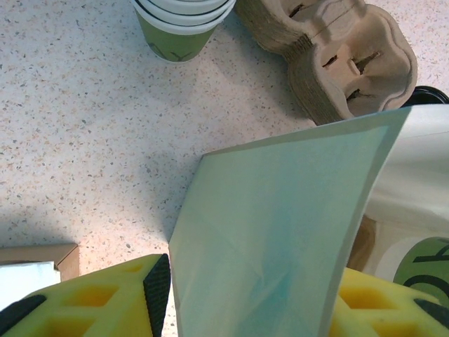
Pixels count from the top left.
How much farther forward along the tool axis is the brown cup carrier @ (348,54) than the fingertips?
A: 25.7 cm
B: 13.0 cm
C: 6.6 cm
=> A
Horizontal alignment with the brown cup carrier @ (348,54) requires moving which way, left or right?
A: right
B: left
=> A
In the robot's wrist image, does the tool tip move up or down to aim at the brown cup carrier @ (348,54)?
A: up
B: down
=> A
